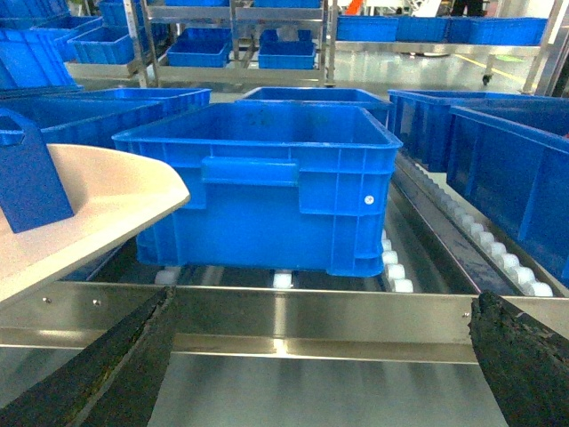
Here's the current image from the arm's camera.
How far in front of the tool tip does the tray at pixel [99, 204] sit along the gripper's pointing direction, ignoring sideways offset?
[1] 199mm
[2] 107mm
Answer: [1]
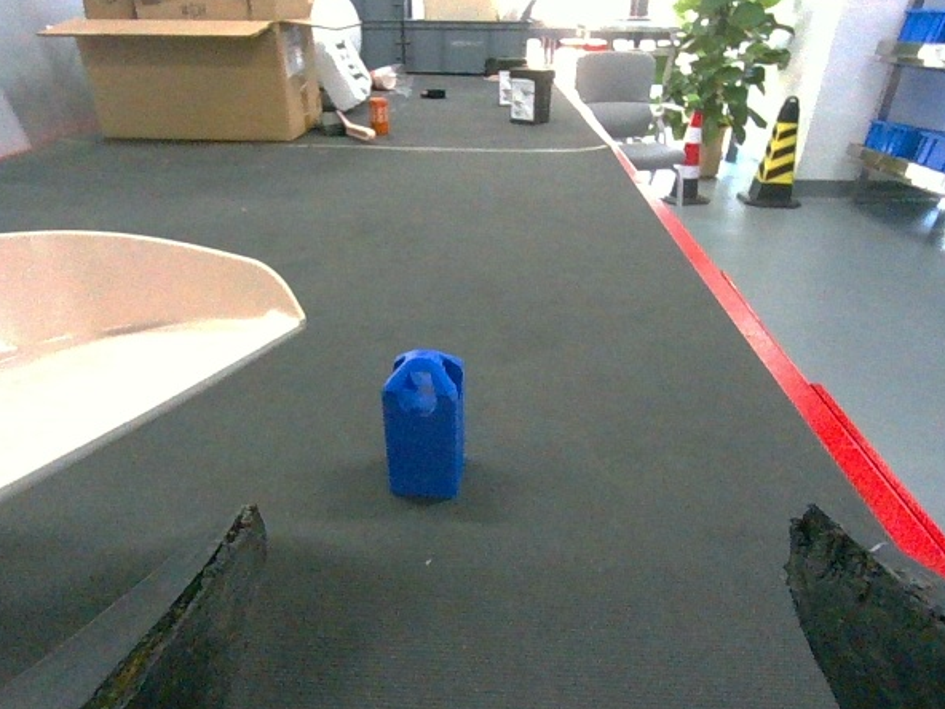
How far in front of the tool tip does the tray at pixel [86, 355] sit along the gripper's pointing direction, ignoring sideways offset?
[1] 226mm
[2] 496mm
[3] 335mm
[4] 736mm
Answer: [1]
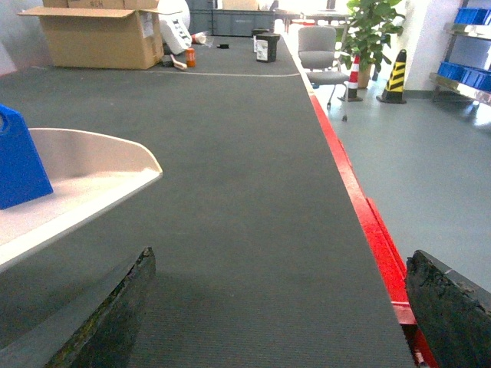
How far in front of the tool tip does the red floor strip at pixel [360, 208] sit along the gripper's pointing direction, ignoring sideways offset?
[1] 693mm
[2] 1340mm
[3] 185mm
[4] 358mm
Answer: [4]
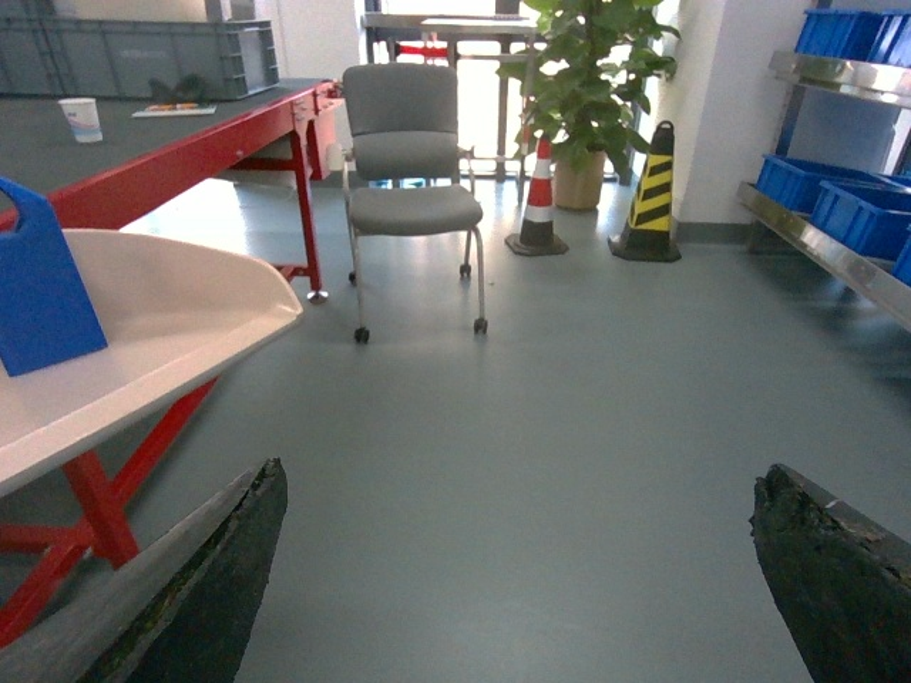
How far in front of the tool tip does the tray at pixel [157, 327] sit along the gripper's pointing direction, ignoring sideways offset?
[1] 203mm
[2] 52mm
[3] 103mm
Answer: [1]
